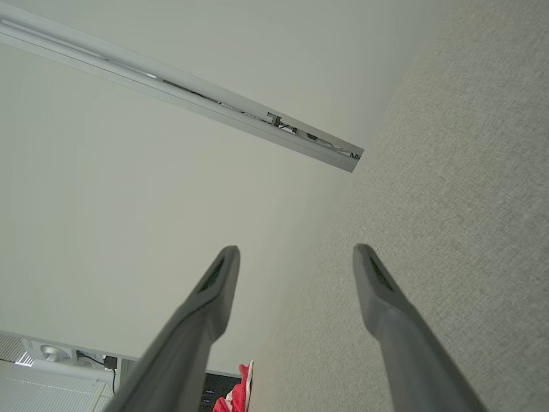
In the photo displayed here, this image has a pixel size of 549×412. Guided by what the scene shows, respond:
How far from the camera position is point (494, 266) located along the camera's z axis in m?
0.15

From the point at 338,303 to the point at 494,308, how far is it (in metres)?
0.18

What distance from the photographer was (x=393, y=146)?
32.8 cm

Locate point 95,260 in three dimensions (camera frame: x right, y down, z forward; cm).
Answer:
(-54.5, 16.5, 87.2)

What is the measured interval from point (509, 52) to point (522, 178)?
4.32 inches

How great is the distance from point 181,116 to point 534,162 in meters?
0.68

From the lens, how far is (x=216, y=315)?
80 mm

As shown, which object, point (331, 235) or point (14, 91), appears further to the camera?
point (14, 91)

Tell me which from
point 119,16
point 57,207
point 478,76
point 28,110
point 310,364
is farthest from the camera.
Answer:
point 57,207

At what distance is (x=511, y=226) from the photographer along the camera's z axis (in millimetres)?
152

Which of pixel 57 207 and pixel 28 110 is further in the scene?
pixel 57 207

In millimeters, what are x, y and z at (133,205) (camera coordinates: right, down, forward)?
(-384, 0, 793)

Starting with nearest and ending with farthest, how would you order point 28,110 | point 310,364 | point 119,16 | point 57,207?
point 310,364 → point 119,16 → point 28,110 → point 57,207

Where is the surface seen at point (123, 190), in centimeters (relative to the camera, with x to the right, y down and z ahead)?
(-40.0, -4.0, 77.3)

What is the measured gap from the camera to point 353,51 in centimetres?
61.7

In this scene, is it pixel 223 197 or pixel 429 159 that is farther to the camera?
pixel 223 197

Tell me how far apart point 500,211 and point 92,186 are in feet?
2.85

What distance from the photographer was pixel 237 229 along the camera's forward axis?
82.3cm

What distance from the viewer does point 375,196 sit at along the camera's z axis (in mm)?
320

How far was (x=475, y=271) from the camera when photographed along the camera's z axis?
16.3cm

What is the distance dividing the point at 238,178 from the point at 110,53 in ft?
1.24

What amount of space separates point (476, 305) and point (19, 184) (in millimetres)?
1007

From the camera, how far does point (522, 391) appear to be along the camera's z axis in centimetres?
11.8
